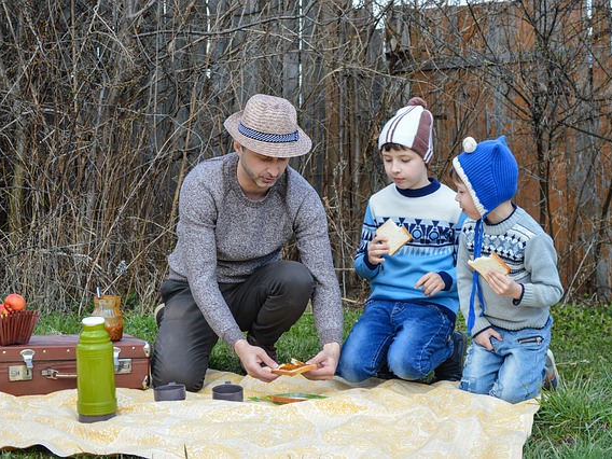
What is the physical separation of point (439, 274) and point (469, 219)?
0.28 metres

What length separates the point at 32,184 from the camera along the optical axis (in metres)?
5.57

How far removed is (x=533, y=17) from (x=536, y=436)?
3.58m

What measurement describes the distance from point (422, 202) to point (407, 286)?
0.37 metres

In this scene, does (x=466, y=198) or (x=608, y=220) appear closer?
(x=466, y=198)

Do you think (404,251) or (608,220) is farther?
(608,220)

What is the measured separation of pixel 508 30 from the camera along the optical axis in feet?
19.4

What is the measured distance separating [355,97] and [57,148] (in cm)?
212

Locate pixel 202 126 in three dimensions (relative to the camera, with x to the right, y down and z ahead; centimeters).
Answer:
(-72, -72, 596)

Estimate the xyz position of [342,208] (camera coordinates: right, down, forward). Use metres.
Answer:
(0.26, -0.15, 6.20)

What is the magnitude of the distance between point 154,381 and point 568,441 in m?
1.77

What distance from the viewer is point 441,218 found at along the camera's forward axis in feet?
12.2

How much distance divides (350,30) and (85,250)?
2394 mm

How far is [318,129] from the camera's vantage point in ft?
20.6

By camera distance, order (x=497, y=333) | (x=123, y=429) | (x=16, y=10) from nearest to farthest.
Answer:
(x=123, y=429) < (x=497, y=333) < (x=16, y=10)

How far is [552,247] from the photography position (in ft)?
11.2

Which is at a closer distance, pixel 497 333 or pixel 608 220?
pixel 497 333

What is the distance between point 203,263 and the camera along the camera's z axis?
355 centimetres

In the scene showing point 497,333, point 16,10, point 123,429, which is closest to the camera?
point 123,429

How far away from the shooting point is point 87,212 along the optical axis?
5523 millimetres

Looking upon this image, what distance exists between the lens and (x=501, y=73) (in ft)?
19.2

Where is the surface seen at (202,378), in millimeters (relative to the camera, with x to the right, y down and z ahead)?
(-447, 641, 3682)

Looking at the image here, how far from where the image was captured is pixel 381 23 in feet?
20.0
